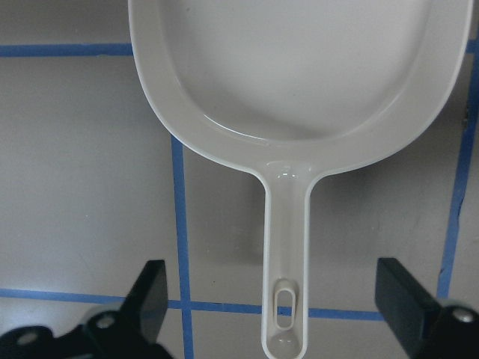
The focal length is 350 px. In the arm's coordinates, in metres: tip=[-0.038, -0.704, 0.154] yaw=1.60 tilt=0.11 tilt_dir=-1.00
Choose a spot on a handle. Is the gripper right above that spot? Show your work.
Handle: pixel (288, 188)
Going straight down, the gripper lands at: (277, 197)
Gap right in the picture ~ 0.008 m
Gap up in the picture ~ 0.005 m
Picture right, in the arm's axes = (cos(yaw), sin(yaw)) = (cos(1.60), sin(1.60)) = (-0.029, 1.000)
Picture up, in the arm's axes = (-sin(yaw), cos(yaw)) = (-1.000, -0.029)
Move = gap right * picture right + gap up * picture up = 0.008 * (-0.029, 1.000) + 0.005 * (-1.000, -0.029) = (-0.005, 0.008) m
Target = tip + move = (-0.038, -0.704) + (-0.005, 0.008) = (-0.043, -0.696) m
Distance to move = sqrt((-0.005)**2 + 0.008**2) = 0.009 m
Lined up (within 0.02 m)? 0.009 < 0.02, so yes
